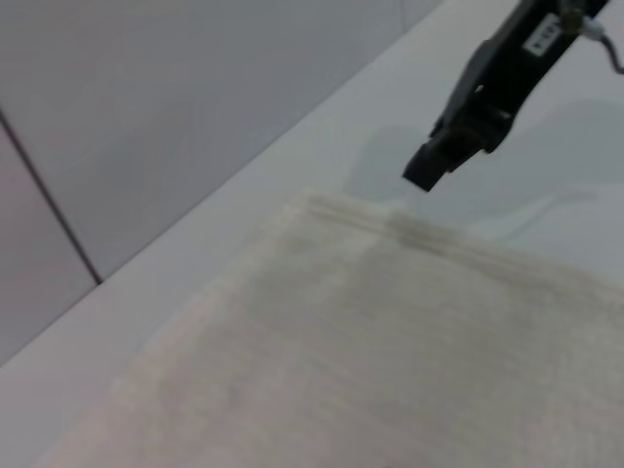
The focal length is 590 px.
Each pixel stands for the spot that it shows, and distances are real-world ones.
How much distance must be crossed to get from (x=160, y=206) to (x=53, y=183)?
8.5 centimetres

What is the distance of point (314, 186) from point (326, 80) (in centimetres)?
13.0

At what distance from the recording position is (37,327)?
15.27 inches

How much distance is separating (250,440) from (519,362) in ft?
0.47

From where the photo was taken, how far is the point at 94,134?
1.223ft

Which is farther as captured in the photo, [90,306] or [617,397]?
[90,306]

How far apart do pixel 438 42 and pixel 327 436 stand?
422mm

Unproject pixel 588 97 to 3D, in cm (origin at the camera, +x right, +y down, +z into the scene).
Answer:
(21.9, -10.9, 46.6)

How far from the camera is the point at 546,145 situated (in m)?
0.43

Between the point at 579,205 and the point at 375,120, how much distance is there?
0.18 m

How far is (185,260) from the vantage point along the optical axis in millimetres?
419

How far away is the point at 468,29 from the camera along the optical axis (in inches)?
23.14

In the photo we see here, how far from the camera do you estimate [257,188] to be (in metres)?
0.46

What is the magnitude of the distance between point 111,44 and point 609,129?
0.34m

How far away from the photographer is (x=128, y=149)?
0.40 meters

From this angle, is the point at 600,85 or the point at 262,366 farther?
the point at 600,85

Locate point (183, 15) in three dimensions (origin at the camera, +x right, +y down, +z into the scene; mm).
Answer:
(-80, -146, 394)

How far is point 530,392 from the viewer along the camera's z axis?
0.29 m

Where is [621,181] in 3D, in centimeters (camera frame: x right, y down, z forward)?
(20.5, -3.6, 38.9)

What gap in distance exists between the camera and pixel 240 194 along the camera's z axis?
0.46 metres
